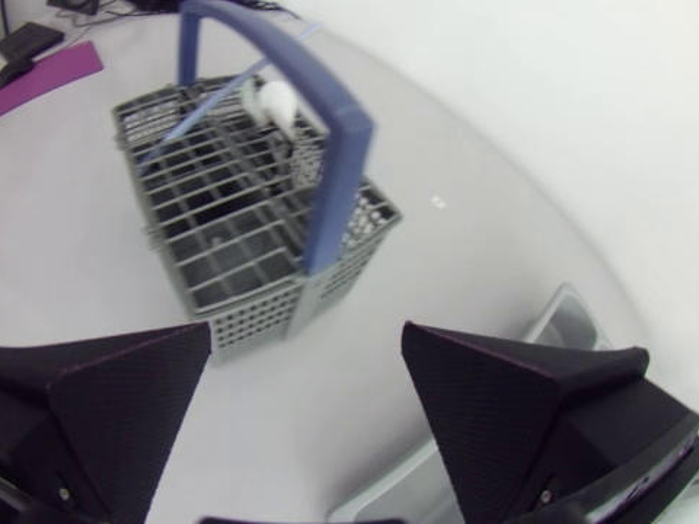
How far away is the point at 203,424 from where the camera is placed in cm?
21.6

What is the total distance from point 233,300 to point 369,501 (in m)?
0.17

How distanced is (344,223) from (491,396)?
119mm

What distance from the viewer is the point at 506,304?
370 mm

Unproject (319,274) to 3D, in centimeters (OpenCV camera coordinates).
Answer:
(-1.7, 0.7, 19.1)

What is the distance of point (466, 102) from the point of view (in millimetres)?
591

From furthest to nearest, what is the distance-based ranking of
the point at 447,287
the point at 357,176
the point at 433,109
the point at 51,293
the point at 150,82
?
1. the point at 433,109
2. the point at 150,82
3. the point at 447,287
4. the point at 51,293
5. the point at 357,176

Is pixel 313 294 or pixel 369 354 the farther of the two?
pixel 369 354

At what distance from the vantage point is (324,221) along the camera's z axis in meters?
0.15

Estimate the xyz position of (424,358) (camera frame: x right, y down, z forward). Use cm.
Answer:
(2.2, 2.8, 9.2)

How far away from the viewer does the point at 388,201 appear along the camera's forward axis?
22.3cm

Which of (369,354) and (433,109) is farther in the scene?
(433,109)

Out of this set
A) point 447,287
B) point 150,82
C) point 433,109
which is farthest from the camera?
point 433,109

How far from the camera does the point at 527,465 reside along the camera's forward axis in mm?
48

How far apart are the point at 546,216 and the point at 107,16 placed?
4.115ft

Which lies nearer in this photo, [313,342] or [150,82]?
[313,342]

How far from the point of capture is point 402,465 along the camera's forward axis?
206 mm

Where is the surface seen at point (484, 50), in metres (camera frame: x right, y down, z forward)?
(0.272, -0.396, 0.501)

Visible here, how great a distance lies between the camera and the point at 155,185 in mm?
179

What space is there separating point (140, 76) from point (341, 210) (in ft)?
1.78

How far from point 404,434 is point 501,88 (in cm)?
59.6

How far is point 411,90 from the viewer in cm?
62.0

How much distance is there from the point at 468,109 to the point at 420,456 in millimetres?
624
